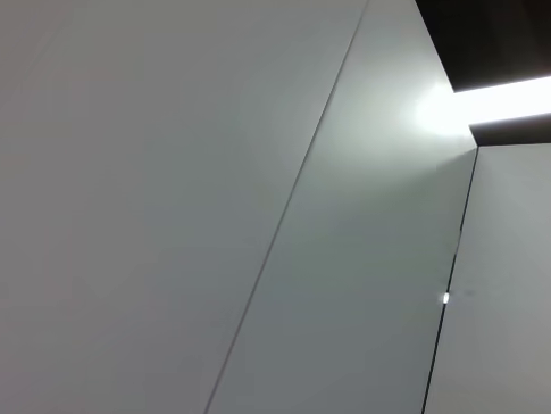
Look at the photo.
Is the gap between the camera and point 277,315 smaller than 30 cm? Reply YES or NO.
NO
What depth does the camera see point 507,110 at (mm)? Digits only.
3150
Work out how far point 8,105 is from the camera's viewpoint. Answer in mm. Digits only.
438
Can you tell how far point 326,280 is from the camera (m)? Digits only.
0.751
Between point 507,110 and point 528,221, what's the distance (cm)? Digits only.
221.4
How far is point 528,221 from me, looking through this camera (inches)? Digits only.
42.7
